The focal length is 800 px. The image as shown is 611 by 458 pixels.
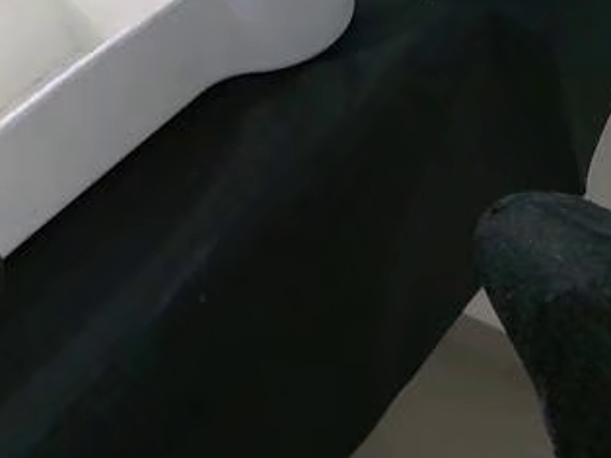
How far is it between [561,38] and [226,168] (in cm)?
12.3

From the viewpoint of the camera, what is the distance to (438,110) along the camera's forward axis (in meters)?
0.210

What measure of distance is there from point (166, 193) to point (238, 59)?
1.49 inches

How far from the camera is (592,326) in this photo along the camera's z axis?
0.082 metres

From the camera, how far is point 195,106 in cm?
19.2

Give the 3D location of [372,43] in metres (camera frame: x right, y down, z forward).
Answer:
(0.017, -0.047, 0.202)

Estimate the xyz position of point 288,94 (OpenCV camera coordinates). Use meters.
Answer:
(-0.004, -0.033, 0.193)

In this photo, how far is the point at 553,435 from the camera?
3.54 inches

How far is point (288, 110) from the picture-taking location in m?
0.190

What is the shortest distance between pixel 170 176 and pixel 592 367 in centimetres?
11.7

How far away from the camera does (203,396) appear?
171mm

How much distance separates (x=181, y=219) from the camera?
173mm

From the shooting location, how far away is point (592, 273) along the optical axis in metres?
0.082

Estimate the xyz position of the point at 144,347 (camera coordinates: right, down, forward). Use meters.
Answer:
(-0.032, 0.023, 0.157)

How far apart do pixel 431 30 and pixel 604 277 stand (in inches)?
5.44

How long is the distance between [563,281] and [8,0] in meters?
0.154

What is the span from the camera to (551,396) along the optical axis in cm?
9.0

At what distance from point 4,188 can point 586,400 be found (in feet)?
0.388
